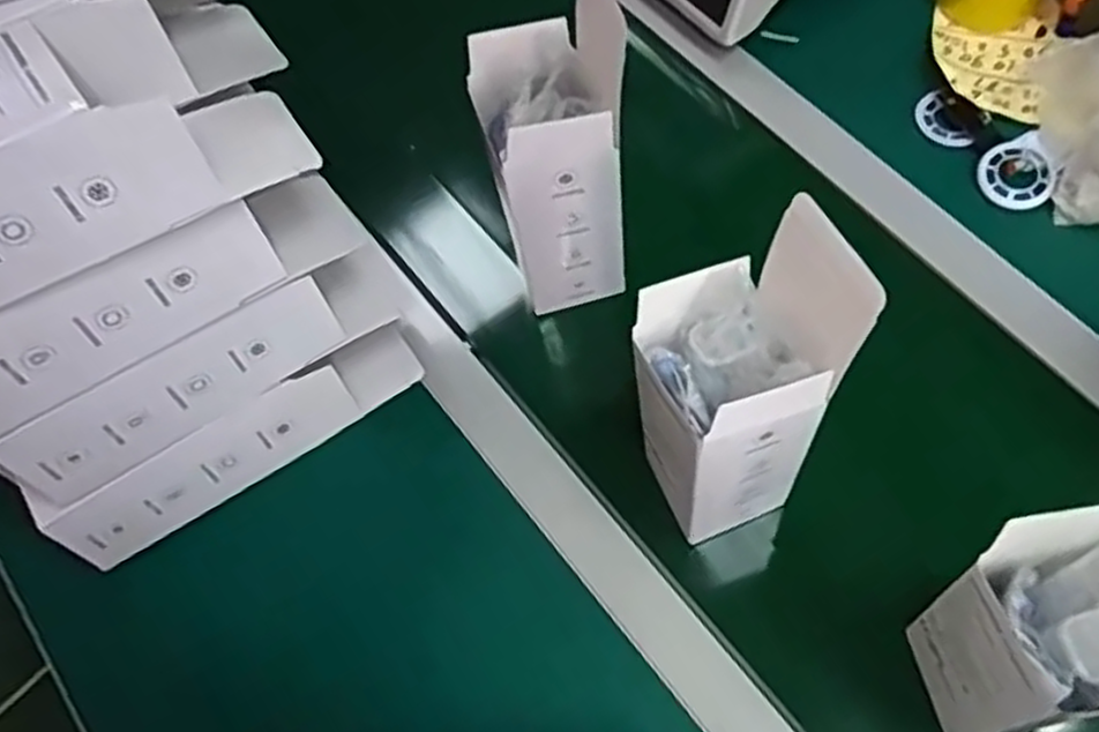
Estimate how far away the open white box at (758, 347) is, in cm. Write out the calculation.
Edges: (644, 440), (885, 291)
Physical span ≈ 15.9 cm
Apparent span = √((885 − 644)² + (440 − 291)²) = 283 px
Focal length ≈ 870 px
Depth = focal length × physical span ÷ apparent span = 870 × 15.9 ÷ 283 = 48.9 cm
